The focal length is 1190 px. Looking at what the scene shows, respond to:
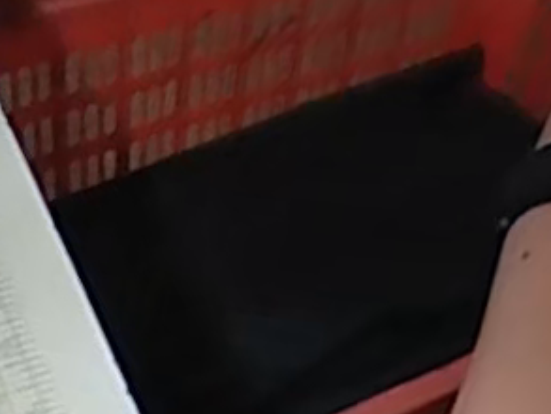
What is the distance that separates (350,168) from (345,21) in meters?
0.125

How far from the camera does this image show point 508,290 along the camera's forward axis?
0.352 meters

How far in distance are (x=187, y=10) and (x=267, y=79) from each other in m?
0.112

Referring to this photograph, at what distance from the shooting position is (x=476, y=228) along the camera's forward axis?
34.39 inches

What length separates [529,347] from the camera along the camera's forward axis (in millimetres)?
335

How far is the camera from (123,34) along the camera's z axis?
0.887m

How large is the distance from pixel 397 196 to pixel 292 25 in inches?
6.78

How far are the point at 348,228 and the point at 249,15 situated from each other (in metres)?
0.203

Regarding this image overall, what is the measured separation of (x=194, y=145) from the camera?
1003 millimetres

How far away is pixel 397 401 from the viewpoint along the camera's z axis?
25.39 inches

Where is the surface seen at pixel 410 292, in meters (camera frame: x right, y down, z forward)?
(0.094, 0.060, 0.839)

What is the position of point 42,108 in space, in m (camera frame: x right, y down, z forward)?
(-0.178, -0.075, 0.899)

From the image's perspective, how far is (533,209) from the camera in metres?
0.377

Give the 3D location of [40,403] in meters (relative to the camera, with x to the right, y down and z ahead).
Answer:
(-0.071, 0.059, 0.352)

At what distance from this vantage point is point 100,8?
86.1 centimetres

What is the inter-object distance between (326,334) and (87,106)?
264 millimetres

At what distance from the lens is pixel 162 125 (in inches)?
38.15
